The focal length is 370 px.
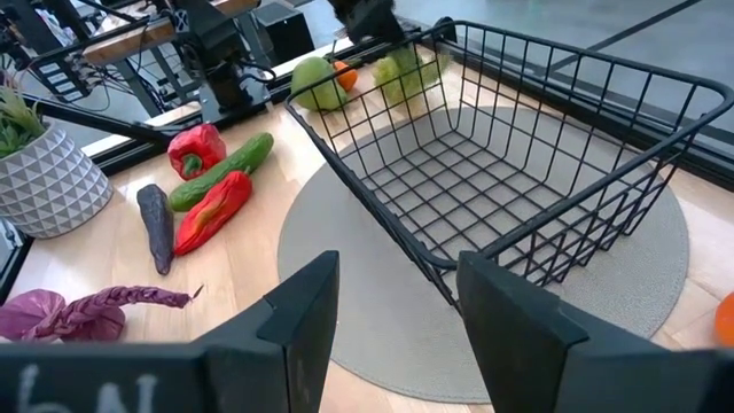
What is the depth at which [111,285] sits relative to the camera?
1.359 ft

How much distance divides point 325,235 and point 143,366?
1.147ft

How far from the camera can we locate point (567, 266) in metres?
0.28

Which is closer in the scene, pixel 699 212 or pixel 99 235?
pixel 699 212

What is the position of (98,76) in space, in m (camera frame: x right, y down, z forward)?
(-1.653, -0.802, 2.219)

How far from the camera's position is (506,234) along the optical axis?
12.37 inches

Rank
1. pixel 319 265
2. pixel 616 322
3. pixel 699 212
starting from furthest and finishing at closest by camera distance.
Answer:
1. pixel 699 212
2. pixel 616 322
3. pixel 319 265

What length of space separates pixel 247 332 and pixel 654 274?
29.8 cm

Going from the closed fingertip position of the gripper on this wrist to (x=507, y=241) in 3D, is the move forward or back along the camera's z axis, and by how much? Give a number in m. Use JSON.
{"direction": "forward", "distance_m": 0.061}

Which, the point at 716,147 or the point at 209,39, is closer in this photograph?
the point at 716,147

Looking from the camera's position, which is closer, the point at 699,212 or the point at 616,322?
the point at 616,322

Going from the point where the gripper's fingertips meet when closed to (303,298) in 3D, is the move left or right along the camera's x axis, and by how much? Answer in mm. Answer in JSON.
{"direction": "left", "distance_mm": 24}

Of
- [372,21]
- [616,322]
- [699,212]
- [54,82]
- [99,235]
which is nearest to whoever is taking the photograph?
[616,322]

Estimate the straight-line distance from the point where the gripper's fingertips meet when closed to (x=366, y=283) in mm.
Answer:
219

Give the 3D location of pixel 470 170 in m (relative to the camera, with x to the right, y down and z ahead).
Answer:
(0.109, -0.041, 0.403)

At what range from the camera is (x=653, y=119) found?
1.138ft

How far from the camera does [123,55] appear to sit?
6.294 feet

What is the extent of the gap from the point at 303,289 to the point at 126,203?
586 mm

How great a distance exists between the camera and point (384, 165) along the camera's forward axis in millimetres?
445

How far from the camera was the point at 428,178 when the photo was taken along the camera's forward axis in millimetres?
405

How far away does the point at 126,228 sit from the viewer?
496 millimetres

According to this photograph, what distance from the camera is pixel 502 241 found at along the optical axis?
17.0 centimetres

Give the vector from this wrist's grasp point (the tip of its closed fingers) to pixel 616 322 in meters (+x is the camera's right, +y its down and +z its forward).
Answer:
(0.153, 0.057, 0.134)

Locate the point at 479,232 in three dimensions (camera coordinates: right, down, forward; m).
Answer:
(0.098, 0.021, 0.331)

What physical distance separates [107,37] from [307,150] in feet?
6.73

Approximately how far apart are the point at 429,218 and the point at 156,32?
2.14 meters

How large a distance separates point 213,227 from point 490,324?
0.40m
